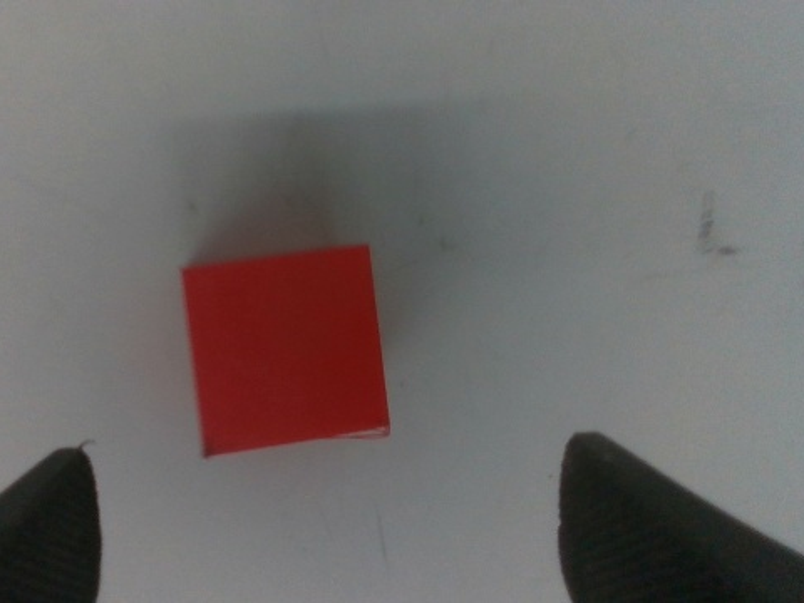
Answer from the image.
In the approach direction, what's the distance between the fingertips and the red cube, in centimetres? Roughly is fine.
8 cm
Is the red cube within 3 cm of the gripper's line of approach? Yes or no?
yes
